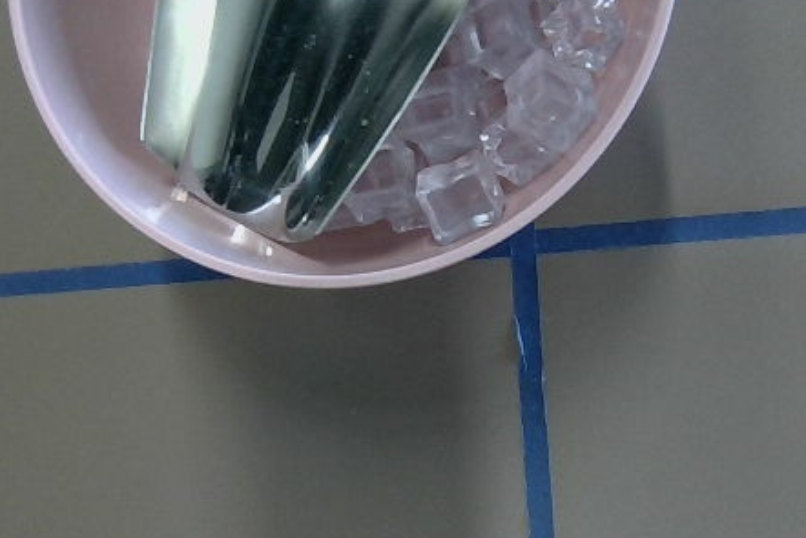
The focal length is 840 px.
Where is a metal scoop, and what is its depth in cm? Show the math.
Position in the image: (309, 44)
Edge pixels: (154, 31), (429, 70)
Size in the image = √((429 − 154)² + (70 − 31)²) = 278 px
True size ≈ 9.0 cm
Depth = focal length × true size / size in the image = 840 × 9.0 / 278 = 27.2 cm
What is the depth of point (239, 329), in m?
0.34
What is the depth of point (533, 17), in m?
0.28
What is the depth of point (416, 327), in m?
0.34
